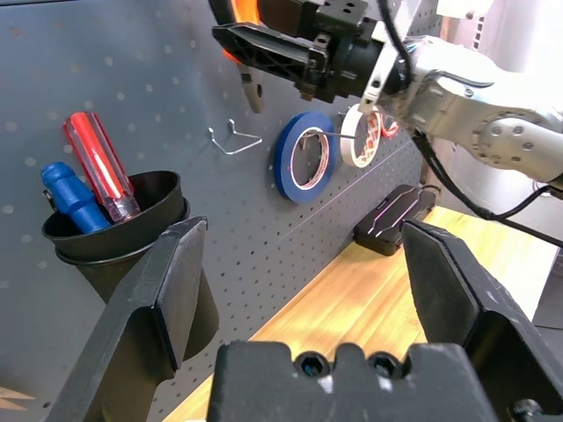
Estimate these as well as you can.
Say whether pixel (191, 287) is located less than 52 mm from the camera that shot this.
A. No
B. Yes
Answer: A
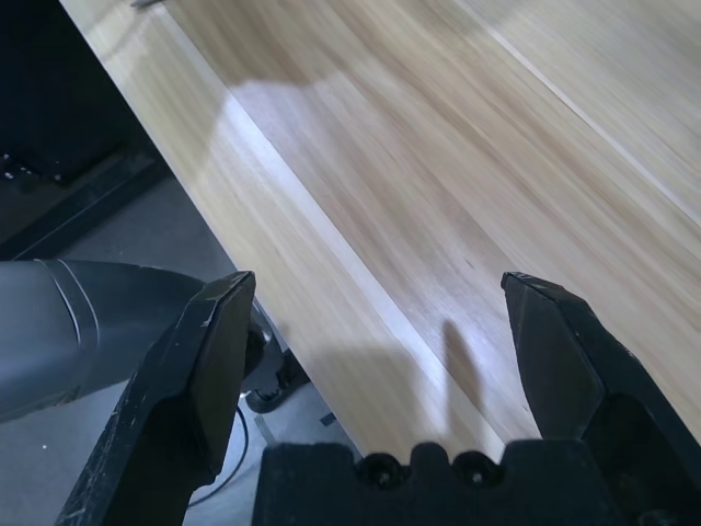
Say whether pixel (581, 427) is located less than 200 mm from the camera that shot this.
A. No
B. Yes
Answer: B
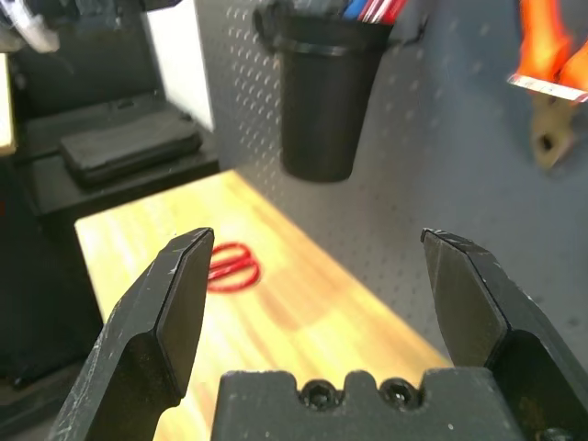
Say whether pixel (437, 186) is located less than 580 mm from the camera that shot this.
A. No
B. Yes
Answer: B
